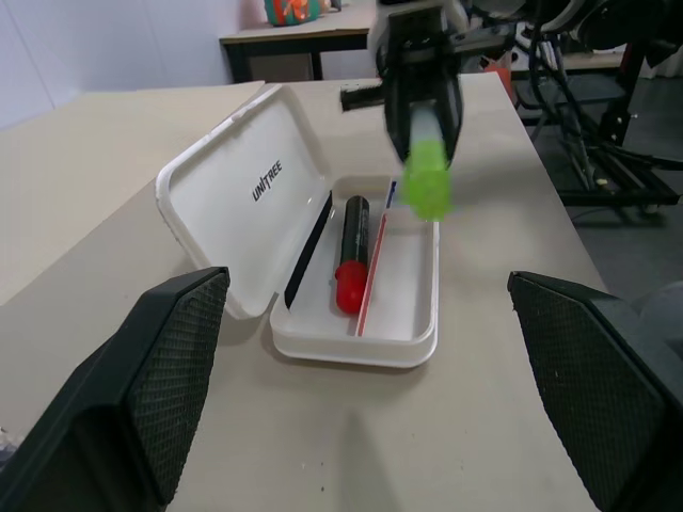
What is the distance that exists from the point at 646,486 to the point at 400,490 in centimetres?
12.2

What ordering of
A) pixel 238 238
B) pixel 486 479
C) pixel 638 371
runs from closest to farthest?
pixel 638 371 < pixel 486 479 < pixel 238 238

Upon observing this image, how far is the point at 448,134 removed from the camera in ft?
0.753

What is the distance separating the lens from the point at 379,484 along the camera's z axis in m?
0.168

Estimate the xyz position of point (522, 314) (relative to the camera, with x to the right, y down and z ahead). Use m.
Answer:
(0.042, 0.013, 0.098)

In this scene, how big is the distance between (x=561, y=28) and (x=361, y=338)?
0.271 meters

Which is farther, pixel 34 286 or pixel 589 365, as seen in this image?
pixel 34 286

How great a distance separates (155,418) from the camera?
2.52 inches

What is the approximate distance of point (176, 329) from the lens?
7.2 centimetres

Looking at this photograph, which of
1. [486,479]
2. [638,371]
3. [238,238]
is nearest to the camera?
[638,371]

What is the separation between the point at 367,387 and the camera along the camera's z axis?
0.205 m

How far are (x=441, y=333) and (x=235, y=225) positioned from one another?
0.409 ft

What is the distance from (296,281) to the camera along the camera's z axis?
0.257 metres

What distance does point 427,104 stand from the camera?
0.777 feet

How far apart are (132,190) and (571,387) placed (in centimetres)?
43.4

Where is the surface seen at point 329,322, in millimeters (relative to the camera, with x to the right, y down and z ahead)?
(-6, 36, 235)

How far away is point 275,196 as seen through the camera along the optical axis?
10.80 inches

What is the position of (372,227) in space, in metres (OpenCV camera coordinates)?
(0.024, -0.023, 0.309)

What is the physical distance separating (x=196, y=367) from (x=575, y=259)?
0.868 feet

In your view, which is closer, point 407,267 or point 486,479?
point 486,479

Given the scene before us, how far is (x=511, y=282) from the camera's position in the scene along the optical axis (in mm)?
104

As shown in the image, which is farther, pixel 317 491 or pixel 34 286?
pixel 34 286

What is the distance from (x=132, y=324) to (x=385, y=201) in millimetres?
271
